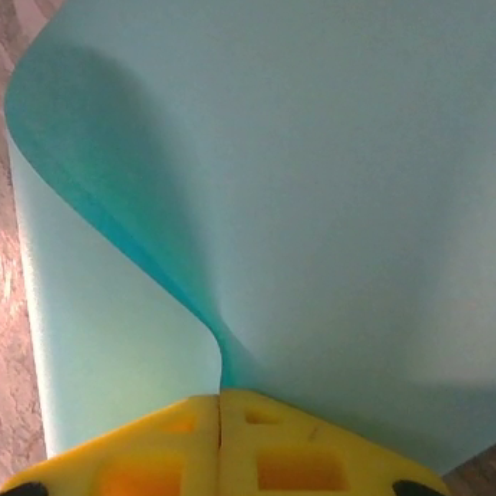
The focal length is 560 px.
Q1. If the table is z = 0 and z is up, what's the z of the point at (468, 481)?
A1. It's 0.0 cm up.

